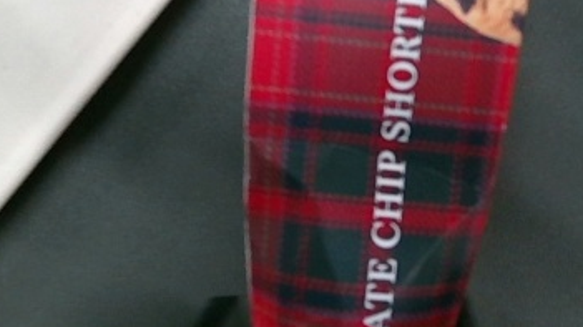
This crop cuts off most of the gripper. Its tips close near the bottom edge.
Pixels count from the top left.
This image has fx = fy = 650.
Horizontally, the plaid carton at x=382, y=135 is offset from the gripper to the right.
